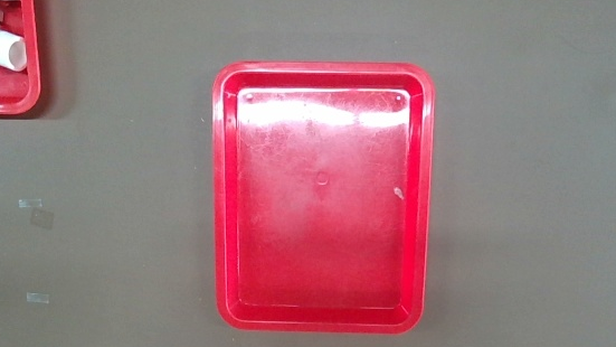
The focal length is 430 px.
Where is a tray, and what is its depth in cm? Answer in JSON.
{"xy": [319, 197], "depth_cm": 56.3}
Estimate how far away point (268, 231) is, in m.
0.57
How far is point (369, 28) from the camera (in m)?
0.53
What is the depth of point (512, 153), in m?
0.55
